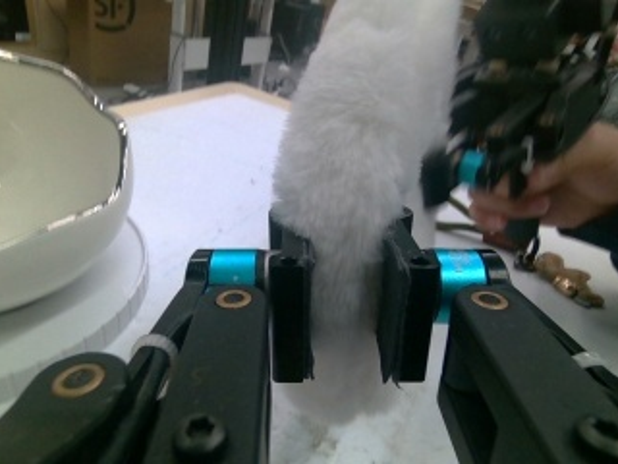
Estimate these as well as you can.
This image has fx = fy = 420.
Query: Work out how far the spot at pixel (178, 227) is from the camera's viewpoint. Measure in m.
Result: The z-distance from the camera to the spot at pixel (178, 227) is 0.303 meters.
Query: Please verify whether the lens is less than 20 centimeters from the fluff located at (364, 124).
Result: yes
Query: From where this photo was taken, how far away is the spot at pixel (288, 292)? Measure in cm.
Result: From the lens, the spot at pixel (288, 292) is about 8.6 centimeters away.
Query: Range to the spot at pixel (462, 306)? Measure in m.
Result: The z-distance from the camera to the spot at pixel (462, 306) is 0.073 meters.
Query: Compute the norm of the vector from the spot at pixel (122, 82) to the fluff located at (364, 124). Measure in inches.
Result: Going straight from the spot at pixel (122, 82) to the fluff located at (364, 124) covers 107.2 inches.
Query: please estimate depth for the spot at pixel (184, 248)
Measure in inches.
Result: In camera coordinates, the spot at pixel (184, 248) has a depth of 11.2 inches.
